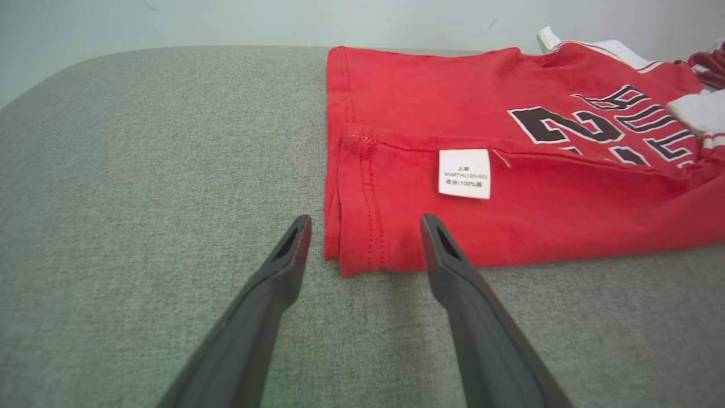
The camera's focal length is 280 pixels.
### With x growing to the right, is centre_x minus the red garment @ (578, 205)'s x less than zero? Return JSON.
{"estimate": "yes"}

### If the red garment @ (578, 205) were slid sideways to the farther side edge of the photo, which edge would it reach, left or right? Return JSON.
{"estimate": "left"}

